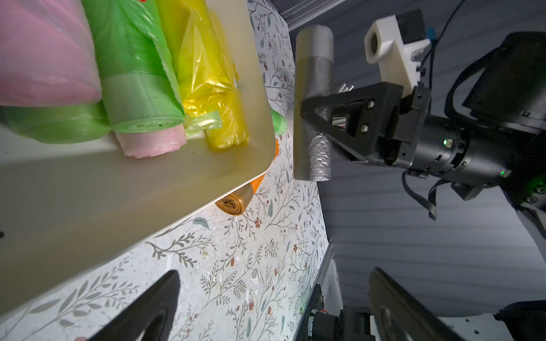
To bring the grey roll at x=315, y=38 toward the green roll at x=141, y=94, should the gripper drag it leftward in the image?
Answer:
yes
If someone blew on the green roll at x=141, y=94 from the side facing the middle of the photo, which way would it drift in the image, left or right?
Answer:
left
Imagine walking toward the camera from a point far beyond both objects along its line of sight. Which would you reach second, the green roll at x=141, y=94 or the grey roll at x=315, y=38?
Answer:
the green roll
